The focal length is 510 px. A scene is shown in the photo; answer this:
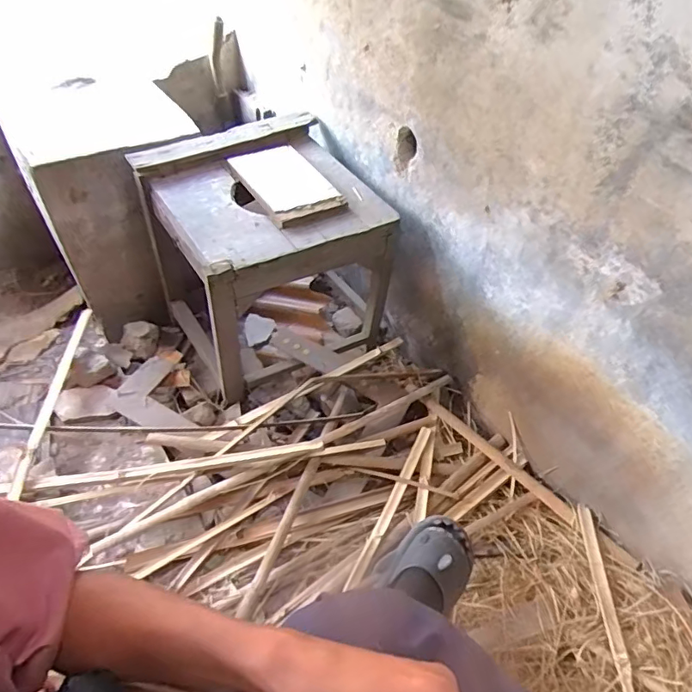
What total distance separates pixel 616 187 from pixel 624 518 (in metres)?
0.618

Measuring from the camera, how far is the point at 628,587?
0.904 m

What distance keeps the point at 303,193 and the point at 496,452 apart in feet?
2.285

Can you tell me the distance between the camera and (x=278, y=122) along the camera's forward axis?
1.228 meters

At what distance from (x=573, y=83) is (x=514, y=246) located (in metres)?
0.275

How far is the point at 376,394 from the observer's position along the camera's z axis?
118.7cm

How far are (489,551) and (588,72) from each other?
0.831 metres

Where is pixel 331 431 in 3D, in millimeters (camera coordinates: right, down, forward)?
(-31, 184, 1098)

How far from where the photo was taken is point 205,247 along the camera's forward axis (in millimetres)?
970

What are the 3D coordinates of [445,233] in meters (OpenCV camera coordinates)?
(0.203, -0.228, 1.032)

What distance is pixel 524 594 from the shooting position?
0.918m

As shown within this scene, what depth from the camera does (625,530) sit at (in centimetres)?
95.1

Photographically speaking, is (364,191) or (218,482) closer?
(218,482)

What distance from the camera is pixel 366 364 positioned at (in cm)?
129.6

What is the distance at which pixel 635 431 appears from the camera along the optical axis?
843 mm

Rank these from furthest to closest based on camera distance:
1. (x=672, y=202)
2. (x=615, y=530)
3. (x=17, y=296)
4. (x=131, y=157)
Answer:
(x=17, y=296), (x=131, y=157), (x=615, y=530), (x=672, y=202)

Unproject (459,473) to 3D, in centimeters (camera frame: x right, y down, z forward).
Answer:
(24.5, 27.4, 108.4)

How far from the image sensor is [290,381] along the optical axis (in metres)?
1.247

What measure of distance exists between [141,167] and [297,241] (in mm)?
413

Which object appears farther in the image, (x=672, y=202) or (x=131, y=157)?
(x=131, y=157)

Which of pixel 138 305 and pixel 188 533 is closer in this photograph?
pixel 188 533

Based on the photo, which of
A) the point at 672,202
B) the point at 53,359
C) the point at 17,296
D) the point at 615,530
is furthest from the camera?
the point at 17,296

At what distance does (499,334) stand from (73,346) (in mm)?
1002
